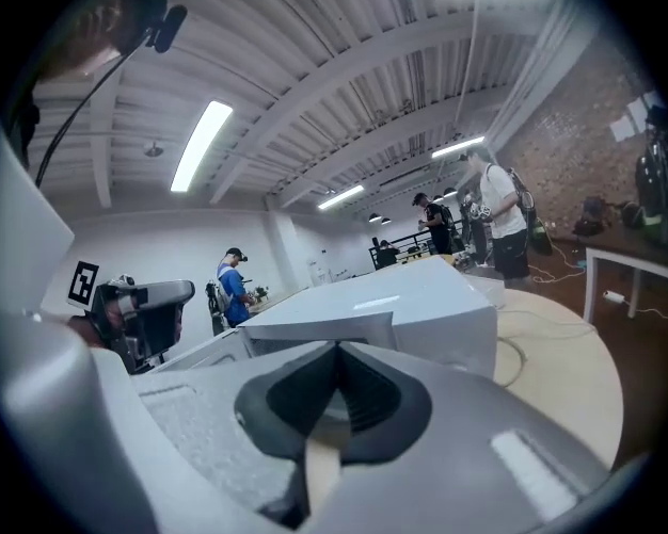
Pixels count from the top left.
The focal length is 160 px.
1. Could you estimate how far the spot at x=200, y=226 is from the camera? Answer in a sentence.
The distance from the camera to the spot at x=200, y=226 comes out to 2.06 m.
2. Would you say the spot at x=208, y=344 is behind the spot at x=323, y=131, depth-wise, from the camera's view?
Nope
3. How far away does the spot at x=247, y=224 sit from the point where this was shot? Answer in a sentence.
The spot at x=247, y=224 appears at a camera distance of 2.81 m.
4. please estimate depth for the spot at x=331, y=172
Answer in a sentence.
The spot at x=331, y=172 lies at roughly 2.62 m from the camera.
